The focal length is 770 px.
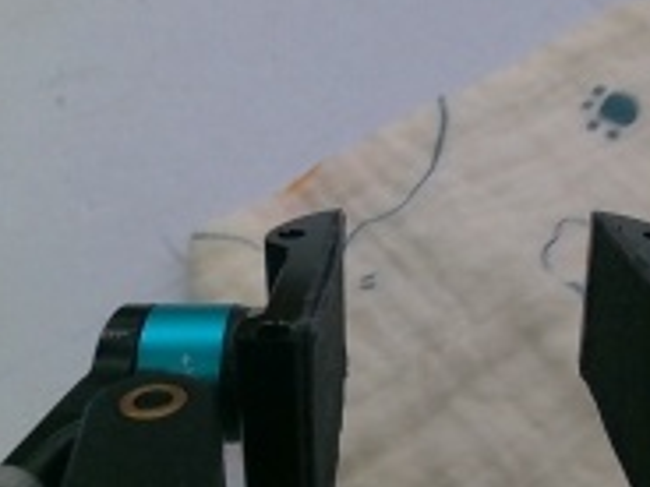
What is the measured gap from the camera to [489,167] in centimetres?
18.7

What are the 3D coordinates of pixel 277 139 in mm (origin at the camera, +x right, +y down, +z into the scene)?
(-12, -27, 197)

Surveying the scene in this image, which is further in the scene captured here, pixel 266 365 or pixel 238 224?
pixel 238 224

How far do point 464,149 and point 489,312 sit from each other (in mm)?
48

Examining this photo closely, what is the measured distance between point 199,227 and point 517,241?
74mm

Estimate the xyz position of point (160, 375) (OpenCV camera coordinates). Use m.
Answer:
(-0.016, 0.013, 0.077)

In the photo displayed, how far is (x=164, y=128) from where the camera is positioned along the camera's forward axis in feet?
0.663

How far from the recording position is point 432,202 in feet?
0.596

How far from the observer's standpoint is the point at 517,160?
0.618ft

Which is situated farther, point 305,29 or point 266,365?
point 305,29

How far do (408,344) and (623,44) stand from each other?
116 mm

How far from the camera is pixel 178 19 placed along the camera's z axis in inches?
9.04

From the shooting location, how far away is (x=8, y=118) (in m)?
0.208

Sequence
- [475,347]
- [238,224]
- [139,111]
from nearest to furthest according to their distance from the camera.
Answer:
1. [475,347]
2. [238,224]
3. [139,111]

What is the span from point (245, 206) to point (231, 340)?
10.4cm

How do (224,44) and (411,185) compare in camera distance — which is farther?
(224,44)

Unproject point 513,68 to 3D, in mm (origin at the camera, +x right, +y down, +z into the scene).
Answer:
(53, -49, 209)

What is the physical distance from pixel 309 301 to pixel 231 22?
165mm

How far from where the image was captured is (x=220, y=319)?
0.279 feet

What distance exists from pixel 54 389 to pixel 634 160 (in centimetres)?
14.3

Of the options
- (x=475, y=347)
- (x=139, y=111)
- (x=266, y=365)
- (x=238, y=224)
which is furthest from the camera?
(x=139, y=111)

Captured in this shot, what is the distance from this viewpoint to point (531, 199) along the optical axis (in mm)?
180

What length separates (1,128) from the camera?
8.09 inches
